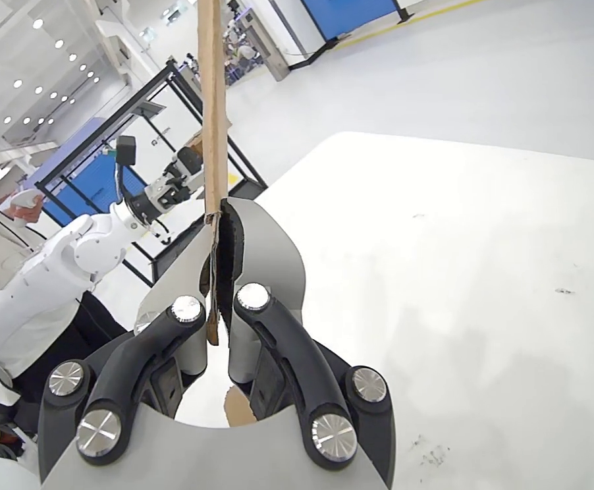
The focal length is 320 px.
The image puts pixel x=434, y=54 at a depth of 242 cm.
Taking depth into account, pixel x=426, y=37 and pixel x=414, y=106 are 112 cm apart.
Along the camera's viewing axis, pixel x=483, y=389 is 27 cm out.
Pixel x=483, y=389 lies at a distance from pixel x=434, y=54 of about 281 cm.
Pixel x=432, y=332 is at a depth of 32 cm.
Pixel x=388, y=80 lies at roughly 259 cm from the camera.
The estimated depth of pixel x=414, y=106 from the camera is 210 cm.
